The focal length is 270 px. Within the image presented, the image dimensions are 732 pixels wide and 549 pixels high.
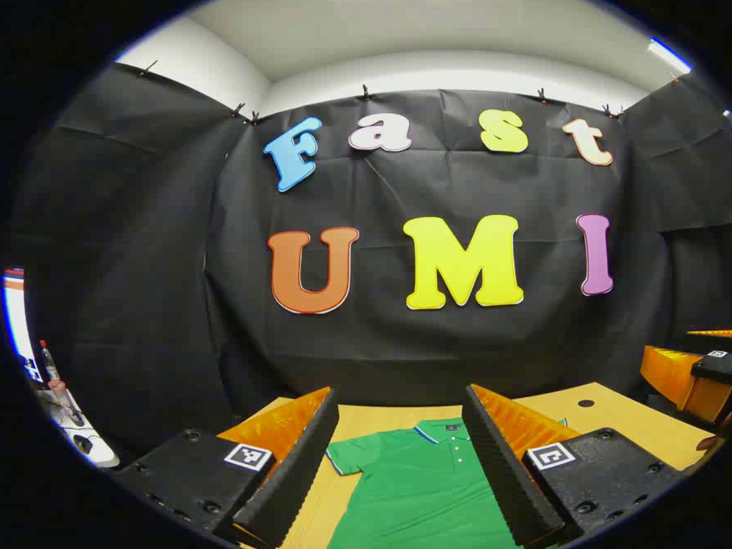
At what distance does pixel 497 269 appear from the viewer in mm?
662

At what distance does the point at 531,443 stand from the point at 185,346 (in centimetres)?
91.7

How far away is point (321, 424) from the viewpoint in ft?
0.360

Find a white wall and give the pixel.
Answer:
(447, 71)

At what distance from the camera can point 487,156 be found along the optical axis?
0.760 m

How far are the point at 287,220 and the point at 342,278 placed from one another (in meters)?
0.330

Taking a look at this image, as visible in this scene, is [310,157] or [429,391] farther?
[310,157]

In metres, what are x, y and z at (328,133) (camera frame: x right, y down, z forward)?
(-0.179, -0.662, 0.953)

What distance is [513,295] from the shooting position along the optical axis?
25.22 inches

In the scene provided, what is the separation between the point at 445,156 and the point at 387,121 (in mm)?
324

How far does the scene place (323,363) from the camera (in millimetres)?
739

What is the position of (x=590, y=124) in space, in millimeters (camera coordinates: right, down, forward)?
(871, -726, 599)

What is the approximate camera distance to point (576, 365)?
1.832 ft

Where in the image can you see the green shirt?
(423, 501)

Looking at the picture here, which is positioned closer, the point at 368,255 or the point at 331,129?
the point at 368,255

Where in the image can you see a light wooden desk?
(621, 423)

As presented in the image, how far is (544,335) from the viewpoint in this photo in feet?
1.979

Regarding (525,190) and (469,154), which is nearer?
(525,190)

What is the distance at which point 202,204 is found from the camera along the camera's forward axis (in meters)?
0.870

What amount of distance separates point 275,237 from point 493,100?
1093 mm
